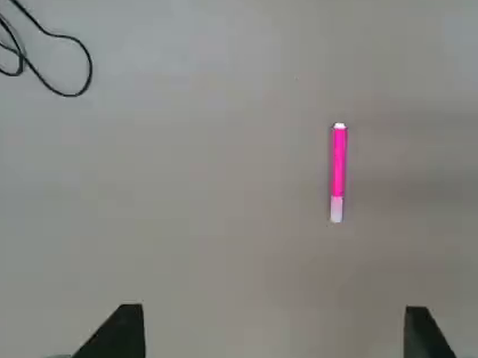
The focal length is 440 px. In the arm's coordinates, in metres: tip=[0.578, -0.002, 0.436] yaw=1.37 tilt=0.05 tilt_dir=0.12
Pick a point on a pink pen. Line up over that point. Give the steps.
Pink pen: at (337, 172)
Where the gripper would land: (294, 149)
Error right in the picture ≈ 0.056 m
Error up in the picture ≈ -0.030 m
Picture right, in the arm's axes = (cos(yaw), sin(yaw)) = (cos(1.37), sin(1.37)) = (0.199, 0.980)
Picture up, in the arm's axes = (-sin(yaw), cos(yaw)) = (-0.980, 0.199)
Move = error right * picture right + error up * picture up = 0.056 * (0.199, 0.980) + (-0.030) * (-0.980, 0.199) = (0.041, 0.049) m
Goal = tip + move = (0.578, -0.002) + (0.041, 0.049) = (0.619, 0.047) m
Length of the move = sqrt(0.041^2 + 0.049^2) = 0.064 m
Lined up to begin with (within 0.02 m)? 0.064 >= 0.02, so no
